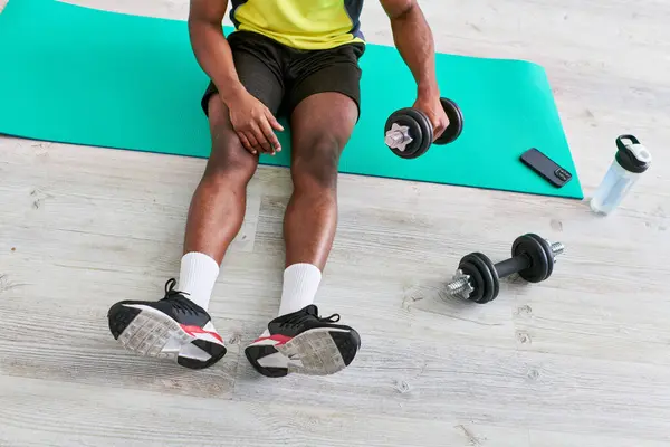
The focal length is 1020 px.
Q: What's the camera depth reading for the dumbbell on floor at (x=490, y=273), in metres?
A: Around 2.78 m.
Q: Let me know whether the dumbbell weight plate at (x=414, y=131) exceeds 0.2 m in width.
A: No
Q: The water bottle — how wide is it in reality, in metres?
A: I'd say 0.09 m.
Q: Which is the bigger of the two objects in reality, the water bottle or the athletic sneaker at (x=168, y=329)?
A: I think the athletic sneaker.
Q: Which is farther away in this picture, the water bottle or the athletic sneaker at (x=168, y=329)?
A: The farther one is the water bottle.
